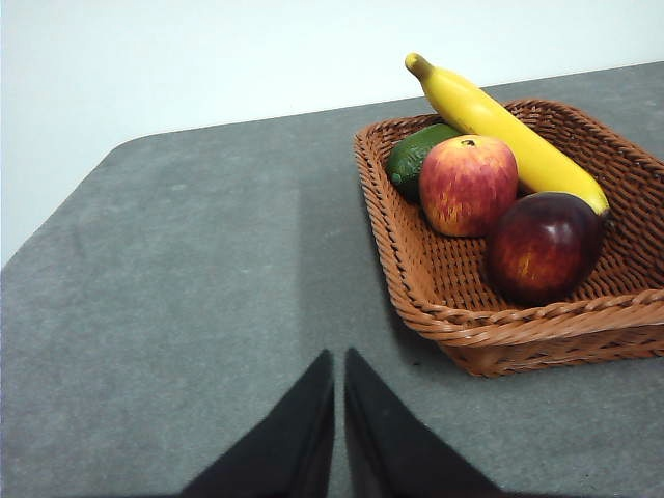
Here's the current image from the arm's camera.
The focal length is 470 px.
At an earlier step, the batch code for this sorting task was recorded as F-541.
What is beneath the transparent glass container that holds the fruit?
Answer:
The container is woven, not glass.
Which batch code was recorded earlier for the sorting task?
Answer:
Batch code F-541
Can you tell me which is farther away, pixel (631,247) or pixel (536,299)?
Answer:
Comparing pixel (631,247) with pixel (536,299), the object at greater depth is pixel (631,247).
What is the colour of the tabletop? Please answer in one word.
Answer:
Grey
Quick check: how far is the plum @ (545,247) from pixel (403,79)?
Answer:
Measured point to point, the plum @ (545,247) and pixel (403,79) are 51.1 cm apart.
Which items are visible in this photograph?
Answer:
A banana, a red and yellow apple, a dark red round fruit and a dark green fruit lie in a wicker basket on a table, with black gripper fingers at the lower edge.
